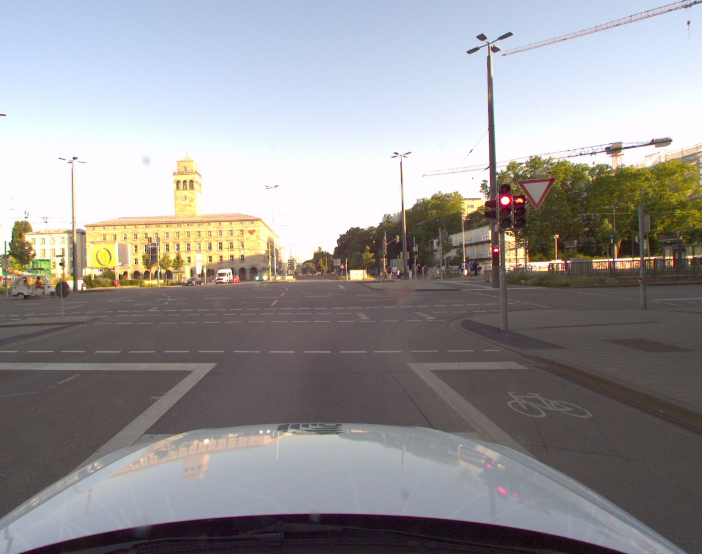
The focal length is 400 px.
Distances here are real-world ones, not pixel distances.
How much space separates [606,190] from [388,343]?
79.5m

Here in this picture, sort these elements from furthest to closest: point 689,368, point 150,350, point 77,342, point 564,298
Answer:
point 564,298 > point 77,342 > point 150,350 > point 689,368

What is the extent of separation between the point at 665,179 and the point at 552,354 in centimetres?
7980

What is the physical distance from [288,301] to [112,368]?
13473 millimetres

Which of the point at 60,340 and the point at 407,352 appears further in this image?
the point at 60,340

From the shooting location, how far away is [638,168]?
7264 centimetres

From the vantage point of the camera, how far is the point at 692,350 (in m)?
7.84

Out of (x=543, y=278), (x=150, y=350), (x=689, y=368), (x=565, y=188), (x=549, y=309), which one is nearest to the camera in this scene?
(x=689, y=368)

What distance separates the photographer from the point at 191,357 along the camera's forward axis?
6981mm

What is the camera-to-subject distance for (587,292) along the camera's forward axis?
2121 cm

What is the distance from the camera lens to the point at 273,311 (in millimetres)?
15269

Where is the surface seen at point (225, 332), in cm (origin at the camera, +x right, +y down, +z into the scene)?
(-331, 142, 1002)

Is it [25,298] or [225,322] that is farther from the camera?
[25,298]

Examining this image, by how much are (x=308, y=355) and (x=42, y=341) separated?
20.8 feet

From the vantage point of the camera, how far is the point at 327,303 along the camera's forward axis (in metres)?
18.4

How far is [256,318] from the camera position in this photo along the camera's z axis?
12.7 metres

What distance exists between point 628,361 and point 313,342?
5469mm

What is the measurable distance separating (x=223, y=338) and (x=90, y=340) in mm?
3130

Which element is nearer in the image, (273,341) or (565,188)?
(273,341)

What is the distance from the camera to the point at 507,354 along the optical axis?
7681 millimetres

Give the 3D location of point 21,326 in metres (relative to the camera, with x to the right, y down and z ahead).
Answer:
(-10.48, 1.56, 11.41)

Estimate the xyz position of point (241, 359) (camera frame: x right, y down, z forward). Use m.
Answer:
(-2.03, 1.50, 7.07)

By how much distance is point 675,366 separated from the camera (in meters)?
6.50
